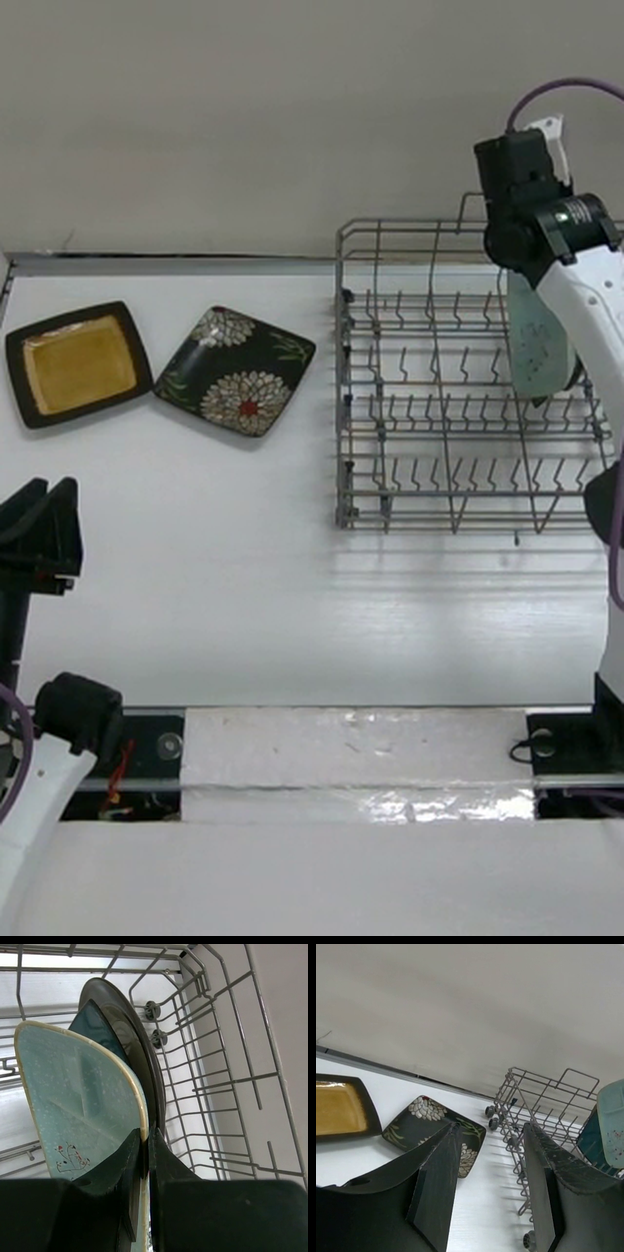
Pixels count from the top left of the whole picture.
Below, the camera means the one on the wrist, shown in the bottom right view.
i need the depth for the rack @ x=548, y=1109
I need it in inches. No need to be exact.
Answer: 39 inches.
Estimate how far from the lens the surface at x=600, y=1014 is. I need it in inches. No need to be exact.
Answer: 32 inches.
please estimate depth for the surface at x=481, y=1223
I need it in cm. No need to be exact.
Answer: 52 centimetres.
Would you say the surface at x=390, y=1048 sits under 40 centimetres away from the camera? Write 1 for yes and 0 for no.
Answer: 0
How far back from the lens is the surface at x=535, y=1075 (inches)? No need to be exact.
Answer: 36 inches.
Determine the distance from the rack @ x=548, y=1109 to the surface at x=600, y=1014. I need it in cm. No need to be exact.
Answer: 36 centimetres.
